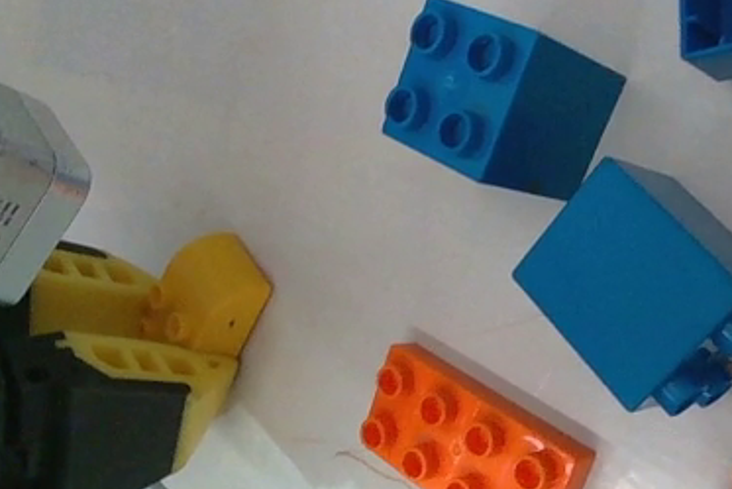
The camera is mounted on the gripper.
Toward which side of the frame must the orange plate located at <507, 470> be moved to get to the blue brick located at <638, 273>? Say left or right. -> right
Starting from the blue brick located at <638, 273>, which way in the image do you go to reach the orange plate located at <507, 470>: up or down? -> down
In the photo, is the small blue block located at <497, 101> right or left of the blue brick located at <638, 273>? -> left
